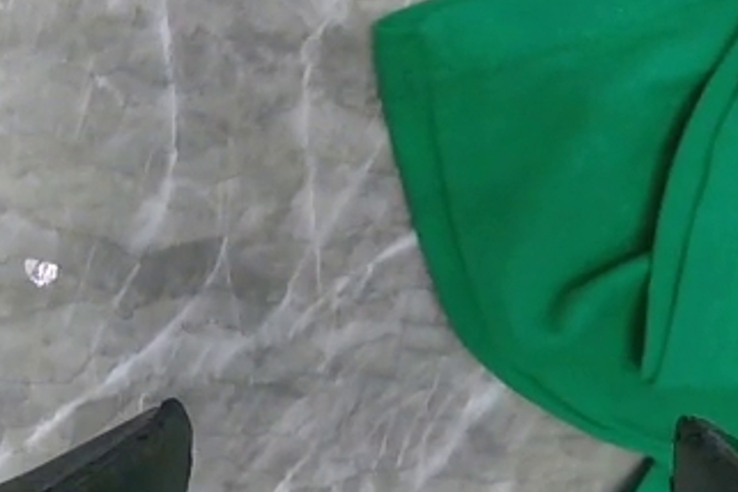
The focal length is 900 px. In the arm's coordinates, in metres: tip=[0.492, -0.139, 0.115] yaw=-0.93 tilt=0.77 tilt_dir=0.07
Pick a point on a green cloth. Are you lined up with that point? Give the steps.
Green cloth: pixel (729, 168)
Going straight down, the gripper lands at: (267, 306)
Gap right in the image: about 0.130 m
Gap up in the image: about 0.034 m
Image right, in the arm's axes = (cos(yaw), sin(yaw)) = (cos(-0.93), sin(-0.93)) = (0.598, -0.802)
Image up, in the arm's axes = (-sin(yaw), cos(yaw)) = (0.802, 0.598)
Move = gap right * image right + gap up * image up = 0.130 * (0.598, -0.802) + 0.034 * (0.802, 0.598) = (0.105, -0.084) m
New position = tip + move = (0.492, -0.139) + (0.105, -0.084) = (0.597, -0.223) m
Distance to move = sqrt(0.105^2 + (-0.084)^2) = 0.134 m
Lined up (within 0.02 m)? 0.134 >= 0.02, so no
